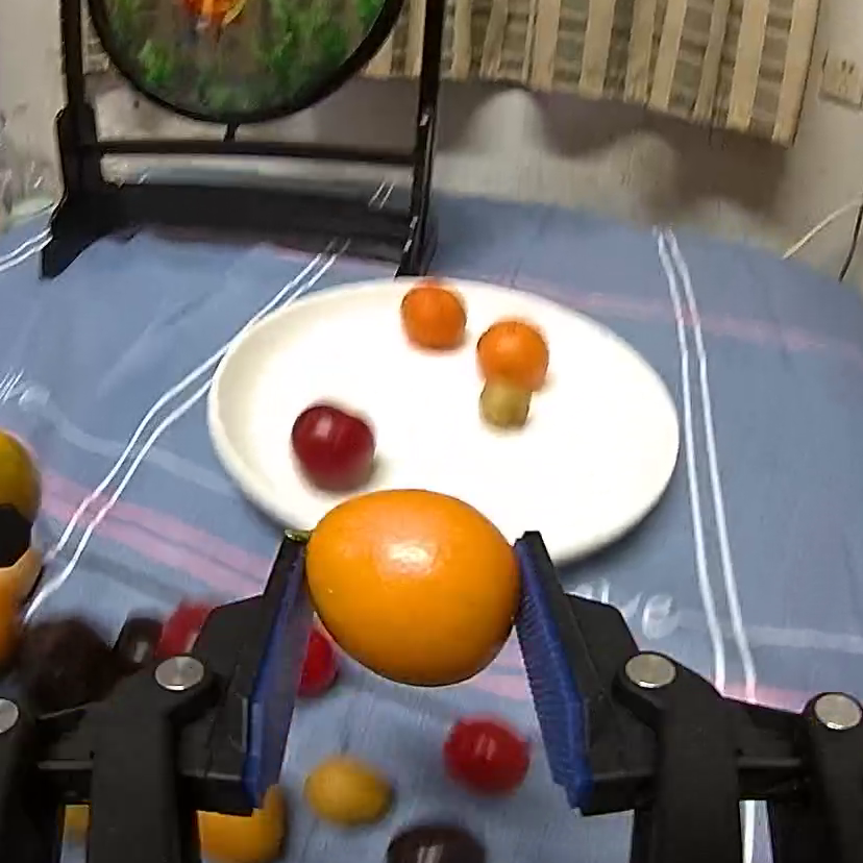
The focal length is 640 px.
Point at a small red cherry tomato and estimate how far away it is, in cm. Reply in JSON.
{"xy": [486, 755], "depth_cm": 18.9}
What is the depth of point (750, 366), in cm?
41.6
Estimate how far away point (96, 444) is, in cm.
33.5
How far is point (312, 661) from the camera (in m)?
0.22
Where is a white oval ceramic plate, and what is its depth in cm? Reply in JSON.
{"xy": [590, 463], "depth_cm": 33.9}
